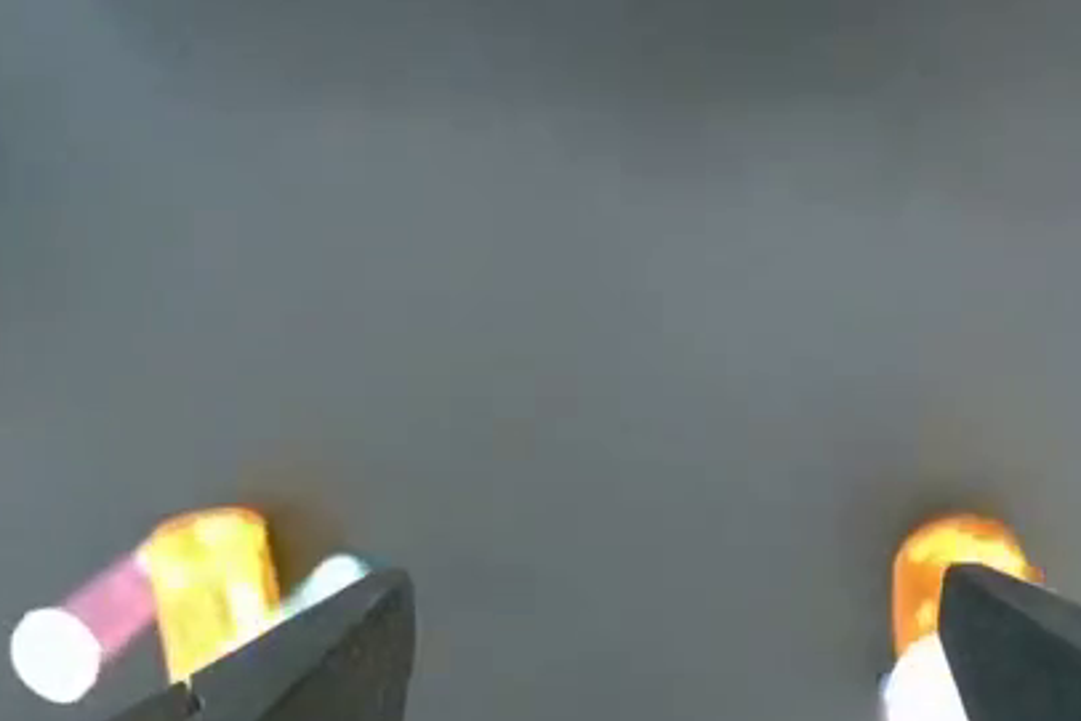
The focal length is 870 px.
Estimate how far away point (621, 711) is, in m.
0.325
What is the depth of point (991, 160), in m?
0.216
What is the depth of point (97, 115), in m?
0.271
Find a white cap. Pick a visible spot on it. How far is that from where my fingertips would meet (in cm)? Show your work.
Where the fingertips would meet: pixel (700, 613), depth ≈ 10.9 cm
White cap: pixel (54, 645), depth ≈ 28.3 cm
Forward = object depth - fingertip depth = 28.3 - 10.9 = 17.4 cm
Right of the fingertips ≈ -19.5 cm
Down from the fingertips ≈ 4.1 cm
Straight-line distance = √(forward² + right² + down²) = √(17.4² + (-19.5)² + 4.1²) = 26.5 cm
